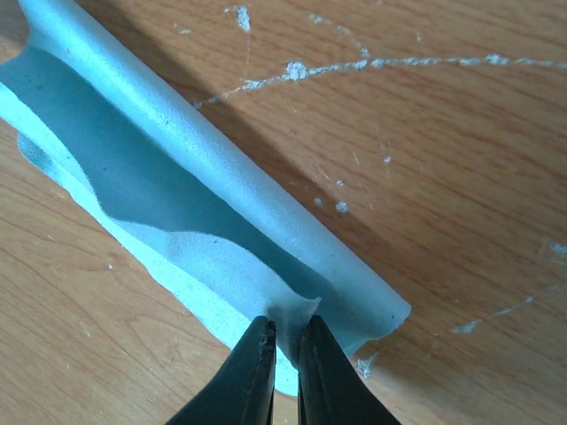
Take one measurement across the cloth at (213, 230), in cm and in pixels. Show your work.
Real span ≈ 13.4 cm
Opposite edges: (20, 53), (350, 355)
Apparent span = √((350 − 20)² + (355 − 53)²) = 447 px
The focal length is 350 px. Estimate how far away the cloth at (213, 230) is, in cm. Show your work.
Depth = focal length × real span ÷ apparent span = 350 × 13.4 ÷ 447 = 10.5 cm
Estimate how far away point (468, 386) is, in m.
0.092
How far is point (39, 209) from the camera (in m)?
0.137
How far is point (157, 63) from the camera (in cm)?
10.6
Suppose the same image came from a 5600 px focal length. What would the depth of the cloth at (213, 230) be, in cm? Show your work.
Depth = focal length × real span ÷ apparent span = 5600 × 13.4 ÷ 447 = 167.9 cm
